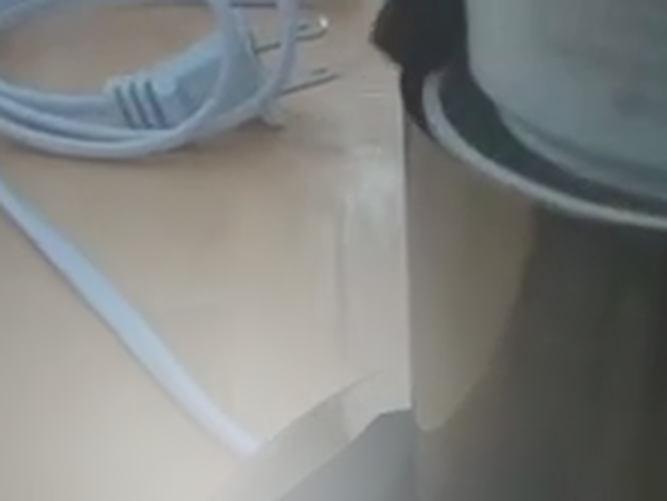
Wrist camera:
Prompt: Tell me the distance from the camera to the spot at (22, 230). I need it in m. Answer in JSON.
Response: {"result_m": 0.226}

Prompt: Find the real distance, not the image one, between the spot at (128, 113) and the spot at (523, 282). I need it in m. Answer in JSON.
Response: {"result_m": 0.202}

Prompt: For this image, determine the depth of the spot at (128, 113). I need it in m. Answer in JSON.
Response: {"result_m": 0.251}

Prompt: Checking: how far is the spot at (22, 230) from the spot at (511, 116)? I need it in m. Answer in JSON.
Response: {"result_m": 0.182}

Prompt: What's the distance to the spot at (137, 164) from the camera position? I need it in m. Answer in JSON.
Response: {"result_m": 0.245}

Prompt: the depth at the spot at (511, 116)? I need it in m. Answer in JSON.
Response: {"result_m": 0.061}

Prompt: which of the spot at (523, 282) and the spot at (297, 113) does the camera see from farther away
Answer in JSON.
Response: {"result": "spot at (297, 113)"}

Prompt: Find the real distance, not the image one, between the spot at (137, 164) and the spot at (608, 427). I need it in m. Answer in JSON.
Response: {"result_m": 0.195}

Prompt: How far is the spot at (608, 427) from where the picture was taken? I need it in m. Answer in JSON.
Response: {"result_m": 0.063}

